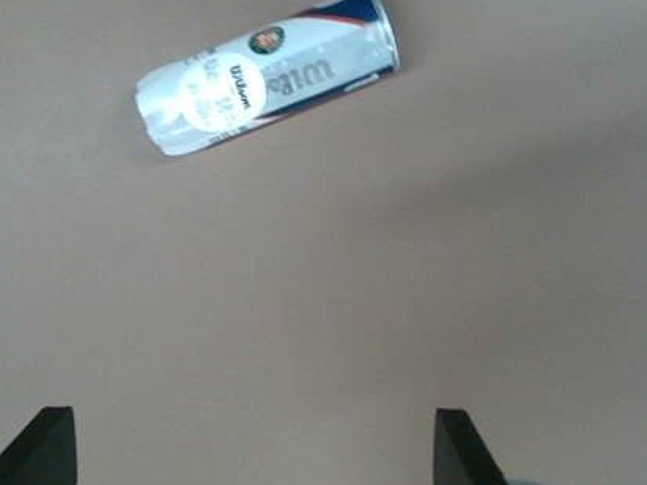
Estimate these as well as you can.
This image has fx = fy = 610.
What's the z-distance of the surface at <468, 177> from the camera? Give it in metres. 0.568 m.
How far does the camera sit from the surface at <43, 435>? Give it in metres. 0.132 m.
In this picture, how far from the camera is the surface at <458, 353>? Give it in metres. 0.607 m.
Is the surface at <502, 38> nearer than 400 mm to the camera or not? Nope.
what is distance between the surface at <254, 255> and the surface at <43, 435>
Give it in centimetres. 44.8 cm.
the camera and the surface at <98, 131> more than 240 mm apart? Yep.
